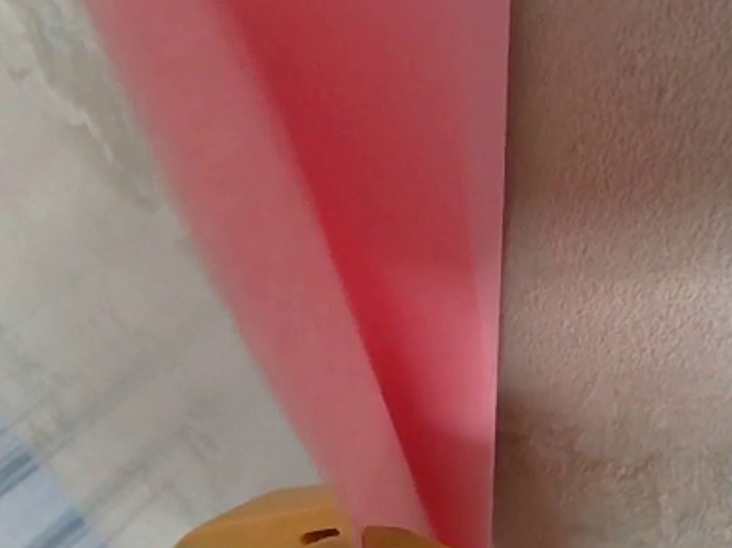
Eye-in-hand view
1. Between the spot at (243, 428) and the spot at (486, 44), which is nearer the lens?
spot at (486, 44)
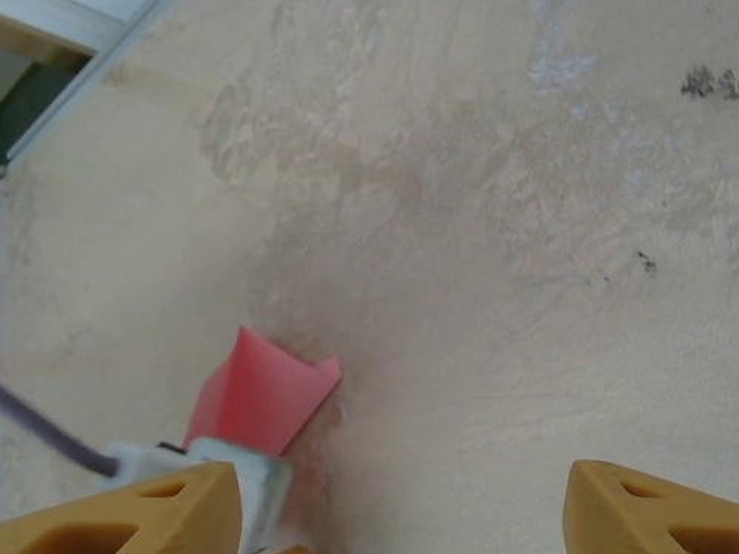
2. Between the spot at (599, 368) and the spot at (295, 338), which is nearer the lens?
spot at (599, 368)
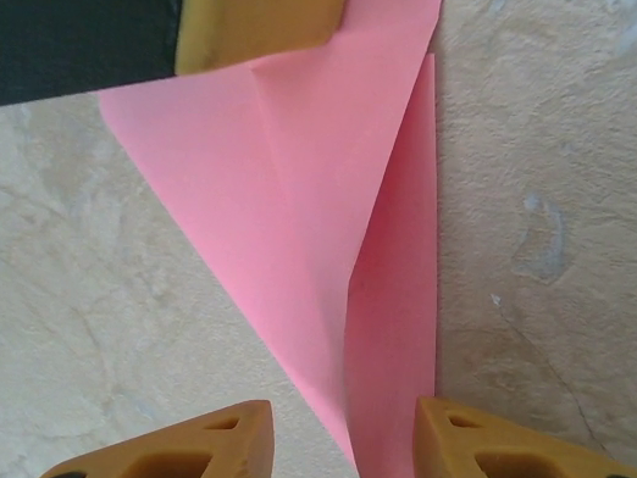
3. Between the spot at (10, 348) and the spot at (248, 284), which is nearer the lens?
spot at (248, 284)
